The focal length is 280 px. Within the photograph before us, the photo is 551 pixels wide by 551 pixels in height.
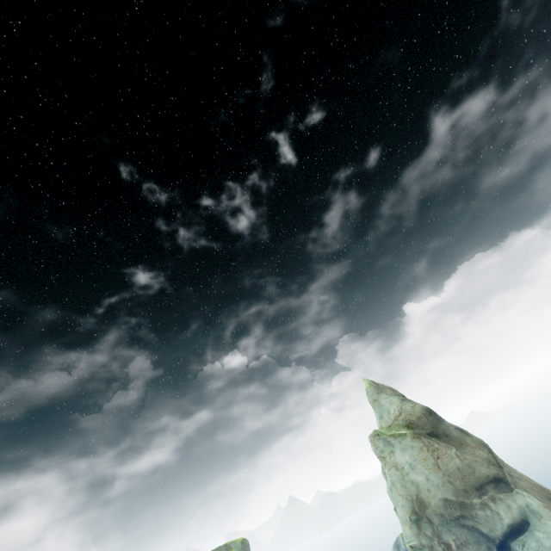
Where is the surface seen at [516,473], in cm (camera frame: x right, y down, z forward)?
(2511, 2063, 2864)

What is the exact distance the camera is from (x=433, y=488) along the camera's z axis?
95.1 feet

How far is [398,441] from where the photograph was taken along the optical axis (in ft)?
109

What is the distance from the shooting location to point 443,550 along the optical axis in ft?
88.1

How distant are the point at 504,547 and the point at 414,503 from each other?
296 inches

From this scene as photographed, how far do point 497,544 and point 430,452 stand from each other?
318 inches

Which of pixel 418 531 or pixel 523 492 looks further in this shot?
pixel 418 531

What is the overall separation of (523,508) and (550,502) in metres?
2.80

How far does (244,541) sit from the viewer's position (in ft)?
158

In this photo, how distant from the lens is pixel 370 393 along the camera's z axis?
3975 centimetres

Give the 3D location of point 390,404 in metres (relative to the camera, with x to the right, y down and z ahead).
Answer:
(15.44, 17.29, 37.00)

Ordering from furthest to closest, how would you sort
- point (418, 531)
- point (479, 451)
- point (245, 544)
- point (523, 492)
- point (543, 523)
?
point (245, 544) → point (479, 451) → point (418, 531) → point (523, 492) → point (543, 523)

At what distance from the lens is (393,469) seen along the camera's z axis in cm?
3209

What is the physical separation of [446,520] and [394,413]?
10.6 metres

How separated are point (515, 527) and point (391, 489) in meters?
10.7

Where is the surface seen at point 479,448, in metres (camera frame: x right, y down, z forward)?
(22.59, 19.24, 30.56)

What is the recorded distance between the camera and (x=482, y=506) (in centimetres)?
2688

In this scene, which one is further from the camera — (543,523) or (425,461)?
(425,461)

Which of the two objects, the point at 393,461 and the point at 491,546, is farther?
the point at 393,461

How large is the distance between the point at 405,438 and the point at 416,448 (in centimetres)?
148

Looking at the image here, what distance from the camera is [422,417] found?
34125mm

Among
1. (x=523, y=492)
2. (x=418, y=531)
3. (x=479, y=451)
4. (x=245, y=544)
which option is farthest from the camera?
(x=245, y=544)

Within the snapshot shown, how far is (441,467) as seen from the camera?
1171 inches
